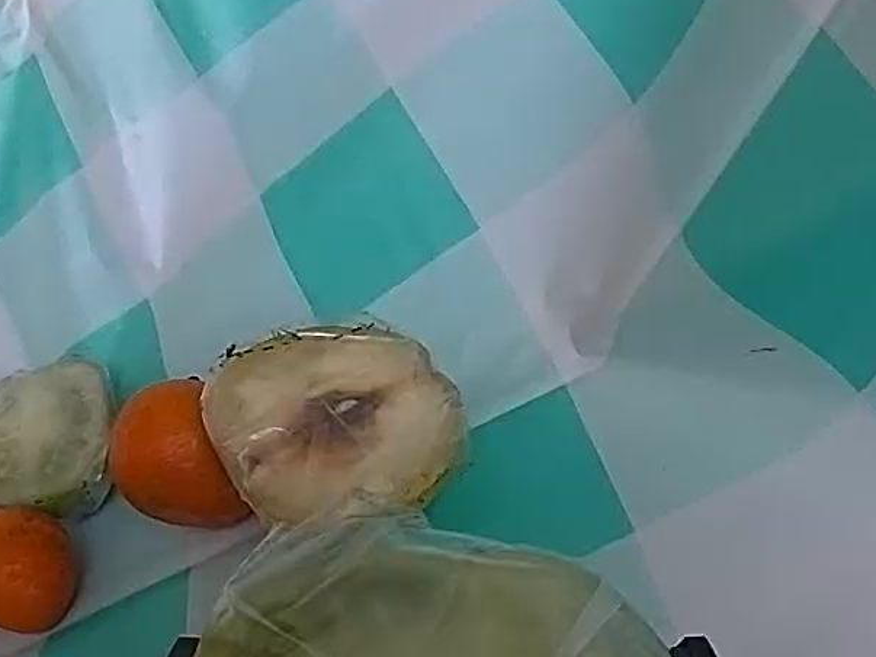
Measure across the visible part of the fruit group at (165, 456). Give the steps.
True span ≈ 4.0 cm
Edge pixels: (139, 389), (192, 526)
Span in pixels = √((192 − 139)² + (526 − 389)²) = 147 px
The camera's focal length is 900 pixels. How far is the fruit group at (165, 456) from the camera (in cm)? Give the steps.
Distance from the camera = focal length × true span ÷ span in pixels = 900 × 4.0 ÷ 147 = 24.5 cm
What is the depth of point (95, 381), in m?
0.280
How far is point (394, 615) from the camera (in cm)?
9.5
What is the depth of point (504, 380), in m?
0.238
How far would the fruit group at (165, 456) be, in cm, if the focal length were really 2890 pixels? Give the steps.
Distance from the camera = focal length × true span ÷ span in pixels = 2890 × 4.0 ÷ 147 = 78.6 cm
